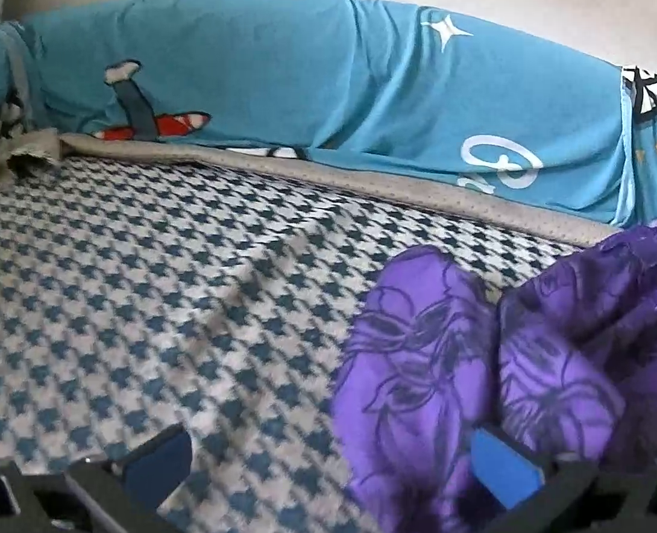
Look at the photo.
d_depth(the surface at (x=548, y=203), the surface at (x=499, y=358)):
196 mm
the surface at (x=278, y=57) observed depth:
401 mm
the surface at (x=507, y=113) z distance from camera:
378 mm
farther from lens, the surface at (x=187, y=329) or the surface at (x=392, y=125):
The surface at (x=392, y=125)
